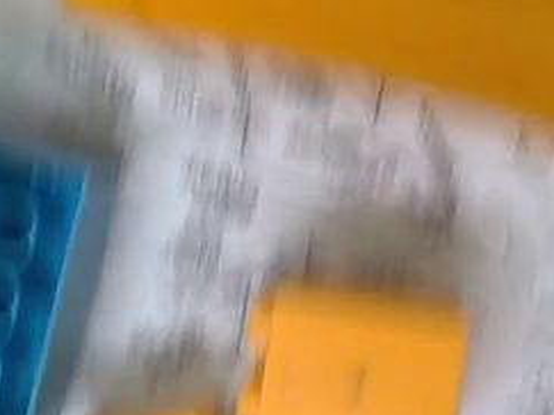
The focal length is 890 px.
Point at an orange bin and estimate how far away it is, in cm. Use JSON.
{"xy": [340, 1], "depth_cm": 16.6}
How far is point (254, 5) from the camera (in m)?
0.171
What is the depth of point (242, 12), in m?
0.173
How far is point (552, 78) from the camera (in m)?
0.166
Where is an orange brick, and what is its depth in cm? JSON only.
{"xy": [356, 379], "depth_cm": 17.1}
